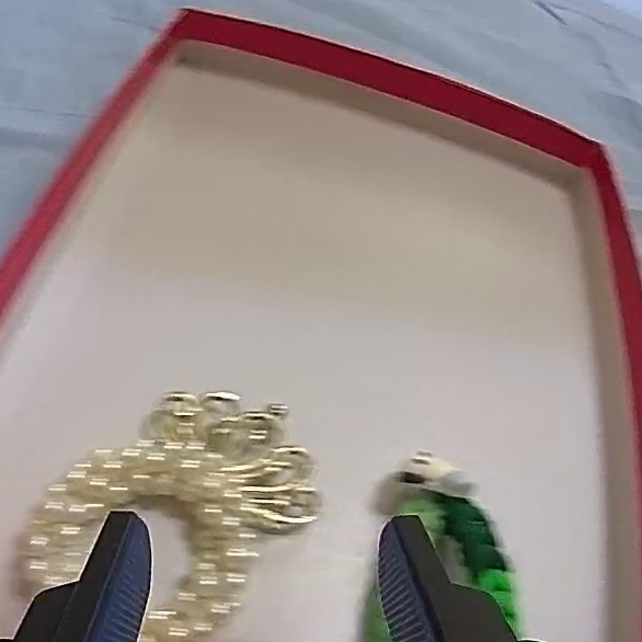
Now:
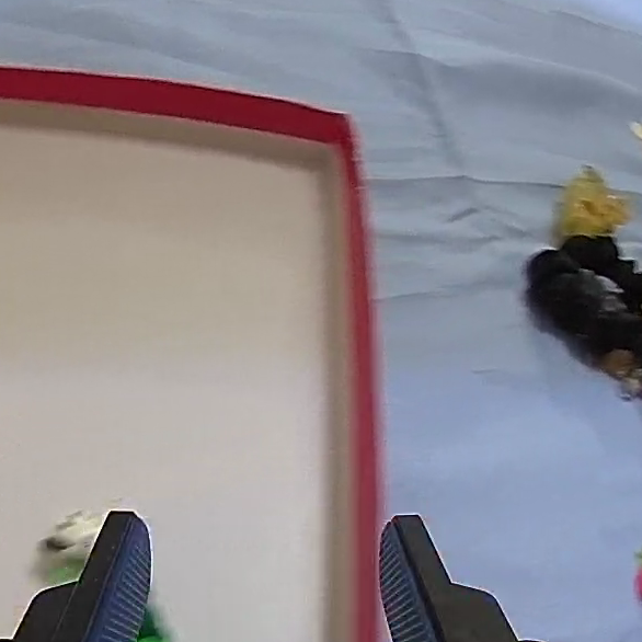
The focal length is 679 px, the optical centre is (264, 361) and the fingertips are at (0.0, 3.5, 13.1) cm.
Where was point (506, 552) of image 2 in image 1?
out of view
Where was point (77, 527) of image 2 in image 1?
[432, 465]
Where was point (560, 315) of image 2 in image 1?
out of view
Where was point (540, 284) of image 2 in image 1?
out of view
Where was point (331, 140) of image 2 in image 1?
[585, 165]
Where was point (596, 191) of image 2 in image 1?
out of view
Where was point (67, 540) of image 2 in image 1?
[423, 475]
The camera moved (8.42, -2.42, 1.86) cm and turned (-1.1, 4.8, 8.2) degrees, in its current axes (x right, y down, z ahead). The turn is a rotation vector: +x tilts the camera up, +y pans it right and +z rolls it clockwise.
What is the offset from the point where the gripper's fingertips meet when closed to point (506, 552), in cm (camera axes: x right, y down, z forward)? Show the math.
In image 1: out of view, so can't triangulate
Estimated depth ≈ 20.6 cm
Right of the camera ≈ 8.0 cm
Down from the camera ≈ 6.3 cm
From the fingertips = (right, down, depth) − fingertips = (8.0, 6.3, 20.6) − (0.0, 3.5, 13.1) = (8.0, 2.8, 7.5) cm
Would closing now pinch that exact spot? no
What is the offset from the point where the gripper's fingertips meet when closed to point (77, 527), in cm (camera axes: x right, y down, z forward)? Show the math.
In image 1: (432, 465)
Lens distortion: small
Corrected for the turn = (432, 465) rotated by (1.1, -4.8, -8.2) degrees = (384, 430)
Parallax in x = 384 − 77 = 307 px
Pixels from centre = 384 − 264 = 120 px
Depth = (focal length × move right − pixels from centre × move ahead) / parallax = (679 × 8.42 − 120 × 1.86) / 307 = (5717.18 − 223.2) / 307 = 5493.98 / 307 = 17.9 cm
Right of the camera ≈ -5.2 cm
Down from the camera ≈ 4.6 cm
From the fingertips = (right, down, depth) − fingertips = (-5.2, 4.6, 17.9) − (0.0, 3.5, 13.1) = (-5.2, 1.1, 4.8) cm
Would closing now pinch that exact spot? no
